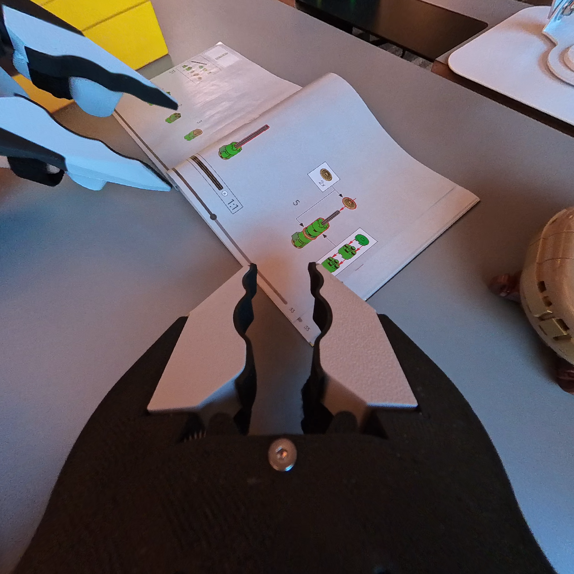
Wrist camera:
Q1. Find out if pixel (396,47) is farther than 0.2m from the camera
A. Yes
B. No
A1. A. Yes

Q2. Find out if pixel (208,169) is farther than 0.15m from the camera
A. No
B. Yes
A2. B. Yes

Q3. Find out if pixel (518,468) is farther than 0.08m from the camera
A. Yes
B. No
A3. A. Yes

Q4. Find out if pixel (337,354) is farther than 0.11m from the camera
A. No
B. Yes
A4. A. No

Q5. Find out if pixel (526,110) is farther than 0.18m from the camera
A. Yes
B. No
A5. A. Yes

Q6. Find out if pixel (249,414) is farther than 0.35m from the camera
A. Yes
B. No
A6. B. No

